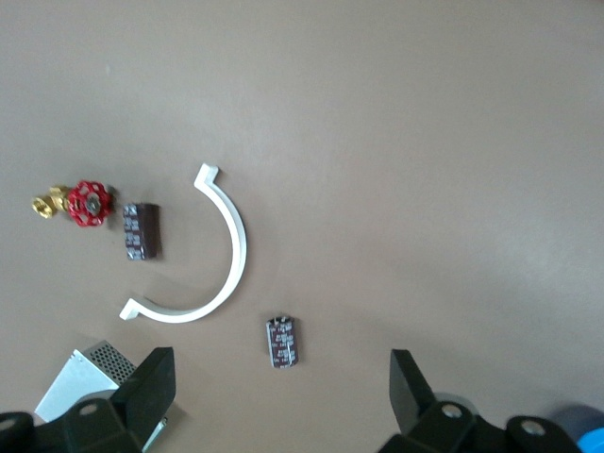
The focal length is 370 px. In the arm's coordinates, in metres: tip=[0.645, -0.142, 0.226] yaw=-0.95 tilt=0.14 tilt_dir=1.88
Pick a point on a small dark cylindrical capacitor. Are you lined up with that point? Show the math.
Small dark cylindrical capacitor: at (283, 342)
Spot straight below the gripper: (325, 278)
Offset right in the image ≈ -0.043 m
Offset up in the image ≈ -0.063 m
Image right, in the arm's axes = (cos(yaw), sin(yaw)) = (cos(-0.95), sin(-0.95)) = (0.582, -0.813)
Image up, in the arm's axes = (-sin(yaw), cos(yaw)) = (0.813, 0.582)
Move = offset right × image right + offset up × image up = -0.043 × (0.582, -0.813) + (-0.063) × (0.813, 0.582) = (-0.076, -0.002) m
Goal = tip + move = (0.645, -0.142) + (-0.076, -0.002) = (0.569, -0.144) m
Length of the move = √((-0.076)² + (-0.002)²) = 0.076 m
Lined up (within 0.02 m)? 0.076 ≥ 0.02, so no
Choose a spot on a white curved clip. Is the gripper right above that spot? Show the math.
White curved clip: at (240, 249)
Spot straight below the gripper: (325, 278)
Offset right in the image ≈ -0.088 m
Offset up in the image ≈ 0.033 m
Image right, in the arm's axes = (cos(yaw), sin(yaw)) = (cos(-0.95), sin(-0.95)) = (0.582, -0.813)
Image up, in the arm's axes = (-sin(yaw), cos(yaw)) = (0.813, 0.582)
Move = offset right × image right + offset up × image up = -0.088 × (0.582, -0.813) + 0.033 × (0.813, 0.582) = (-0.024, 0.091) m
Goal = tip + move = (0.645, -0.142) + (-0.024, 0.091) = (0.621, -0.051) m
Length of the move = √((-0.024)² + 0.091²) = 0.094 m
Lined up (within 0.02 m)? 0.094 ≥ 0.02, so no
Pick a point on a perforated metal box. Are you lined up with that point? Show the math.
Perforated metal box: at (90, 376)
Spot straight below the gripper: (325, 278)
Offset right in the image ≈ -0.261 m
Offset up in the image ≈ -0.105 m
Image right, in the arm's axes = (cos(yaw), sin(yaw)) = (cos(-0.95), sin(-0.95)) = (0.582, -0.813)
Image up, in the arm's axes = (-sin(yaw), cos(yaw)) = (0.813, 0.582)
Move = offset right × image right + offset up × image up = -0.261 × (0.582, -0.813) + (-0.105) × (0.813, 0.582) = (-0.237, 0.151) m
Goal = tip + move = (0.645, -0.142) + (-0.237, 0.151) = (0.408, 0.009) m
Length of the move = √((-0.237)² + 0.151²) = 0.281 m
Lined up (within 0.02 m)? 0.281 ≥ 0.02, so no
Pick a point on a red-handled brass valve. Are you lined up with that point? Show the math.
Red-handled brass valve: at (78, 203)
Spot straight below the gripper: (325, 278)
Offset right in the image ≈ -0.254 m
Offset up in the image ≈ 0.086 m
Image right, in the arm's axes = (cos(yaw), sin(yaw)) = (cos(-0.95), sin(-0.95)) = (0.582, -0.813)
Image up, in the arm's axes = (-sin(yaw), cos(yaw)) = (0.813, 0.582)
Move = offset right × image right + offset up × image up = -0.254 × (0.582, -0.813) + 0.086 × (0.813, 0.582) = (-0.078, 0.257) m
Goal = tip + move = (0.645, -0.142) + (-0.078, 0.257) = (0.567, 0.115) m
Length of the move = √((-0.078)² + 0.257²) = 0.269 m
Lined up (within 0.02 m)? 0.269 ≥ 0.02, so no
